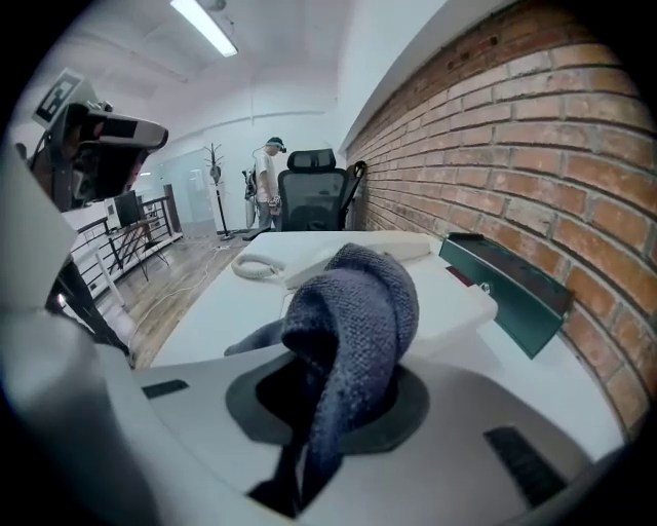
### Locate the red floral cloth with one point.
I'd need a view that shows the red floral cloth, and this one doesn't.

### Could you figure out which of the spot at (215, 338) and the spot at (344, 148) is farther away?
The spot at (344, 148) lies farther out.

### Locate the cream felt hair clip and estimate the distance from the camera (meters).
The camera can't see the cream felt hair clip from here.

